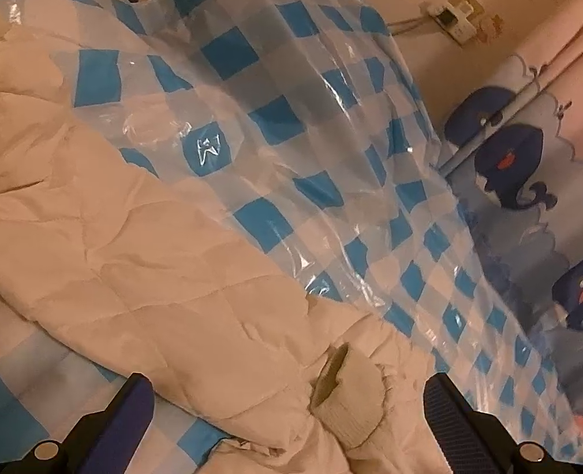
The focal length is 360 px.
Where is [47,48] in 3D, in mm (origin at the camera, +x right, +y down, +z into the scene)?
(-200, -166, 216)

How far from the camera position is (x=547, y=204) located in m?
0.732

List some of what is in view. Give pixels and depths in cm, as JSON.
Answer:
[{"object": "blue-check plastic sheet", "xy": [289, 122], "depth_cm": 44.4}, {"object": "knit cuff", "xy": [348, 400], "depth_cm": 26.1}, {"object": "cream puffer jacket", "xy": [127, 249], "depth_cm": 25.7}]

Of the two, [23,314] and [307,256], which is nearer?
[23,314]

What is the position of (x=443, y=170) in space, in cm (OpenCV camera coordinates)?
(37.1, -17.0, 81.5)

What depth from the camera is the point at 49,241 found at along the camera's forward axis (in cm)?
20.5

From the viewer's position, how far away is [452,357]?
533 mm

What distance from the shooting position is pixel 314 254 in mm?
421

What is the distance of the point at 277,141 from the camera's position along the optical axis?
0.444m

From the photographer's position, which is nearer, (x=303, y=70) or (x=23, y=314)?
(x=23, y=314)

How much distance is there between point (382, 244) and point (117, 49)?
432mm

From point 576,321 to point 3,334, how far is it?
1.149m

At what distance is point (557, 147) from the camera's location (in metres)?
0.724

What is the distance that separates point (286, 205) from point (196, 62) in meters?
0.222

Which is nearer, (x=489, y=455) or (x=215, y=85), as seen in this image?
(x=489, y=455)

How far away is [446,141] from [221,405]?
30.73 inches

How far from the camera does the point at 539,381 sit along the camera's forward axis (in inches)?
24.88

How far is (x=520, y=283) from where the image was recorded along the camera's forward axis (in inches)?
33.67
